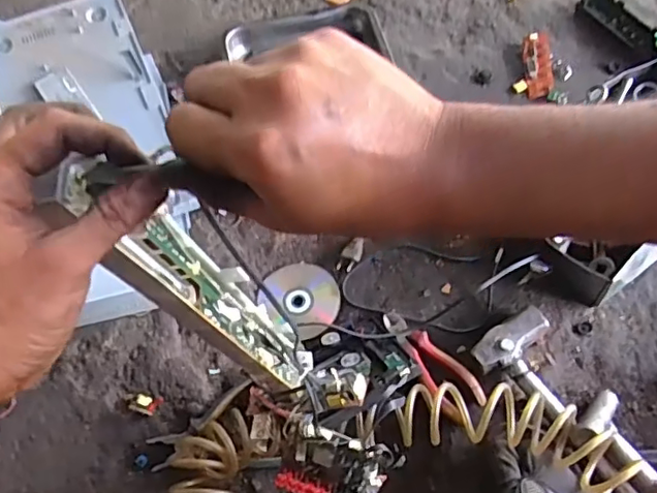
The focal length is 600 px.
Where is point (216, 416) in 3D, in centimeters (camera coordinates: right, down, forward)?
(-13.9, 21.8, 75.0)

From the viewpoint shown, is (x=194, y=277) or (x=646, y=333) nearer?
(x=194, y=277)

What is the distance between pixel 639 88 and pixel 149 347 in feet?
2.490

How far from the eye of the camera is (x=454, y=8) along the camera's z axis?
1.076 meters

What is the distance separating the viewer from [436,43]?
41.47 inches

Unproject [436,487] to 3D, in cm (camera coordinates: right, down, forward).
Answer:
(13.4, 29.7, 69.5)

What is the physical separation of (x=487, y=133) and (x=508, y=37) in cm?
85.4

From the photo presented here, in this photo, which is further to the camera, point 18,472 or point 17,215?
point 18,472

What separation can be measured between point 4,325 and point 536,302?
66.1 cm

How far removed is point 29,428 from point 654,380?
803 mm

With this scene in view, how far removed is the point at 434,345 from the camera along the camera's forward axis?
2.498ft

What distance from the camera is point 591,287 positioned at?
30.94 inches

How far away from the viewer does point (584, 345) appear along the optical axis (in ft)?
2.471

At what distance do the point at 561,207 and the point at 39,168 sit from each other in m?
0.251

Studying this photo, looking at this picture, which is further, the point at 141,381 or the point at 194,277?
the point at 141,381

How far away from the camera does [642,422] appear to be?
70.4 centimetres

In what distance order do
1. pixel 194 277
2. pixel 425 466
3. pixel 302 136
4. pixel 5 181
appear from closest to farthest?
pixel 302 136
pixel 5 181
pixel 194 277
pixel 425 466

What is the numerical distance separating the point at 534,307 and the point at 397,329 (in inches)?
7.14

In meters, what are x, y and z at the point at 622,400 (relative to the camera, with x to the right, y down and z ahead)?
(0.377, 0.198, 0.719)

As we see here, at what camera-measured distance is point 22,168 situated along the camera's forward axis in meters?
0.305

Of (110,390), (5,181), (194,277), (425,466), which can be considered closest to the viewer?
(5,181)

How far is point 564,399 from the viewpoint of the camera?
0.727m

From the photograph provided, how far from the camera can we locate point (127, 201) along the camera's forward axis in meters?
0.317
